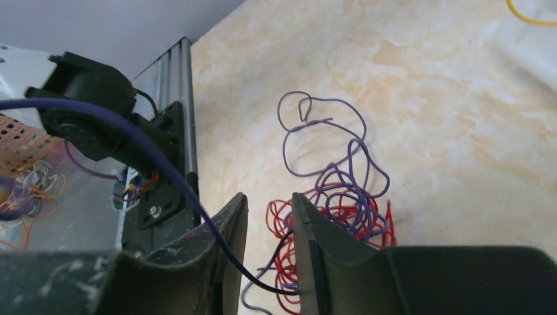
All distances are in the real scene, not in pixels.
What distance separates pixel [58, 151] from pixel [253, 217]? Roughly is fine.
59 centimeters
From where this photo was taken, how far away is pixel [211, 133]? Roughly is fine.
37 centimeters
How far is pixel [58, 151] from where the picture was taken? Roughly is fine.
62 centimeters
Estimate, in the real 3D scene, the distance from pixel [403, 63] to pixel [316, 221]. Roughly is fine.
21 centimeters
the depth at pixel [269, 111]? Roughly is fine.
32 centimeters
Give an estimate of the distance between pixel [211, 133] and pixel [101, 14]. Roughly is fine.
36 centimeters
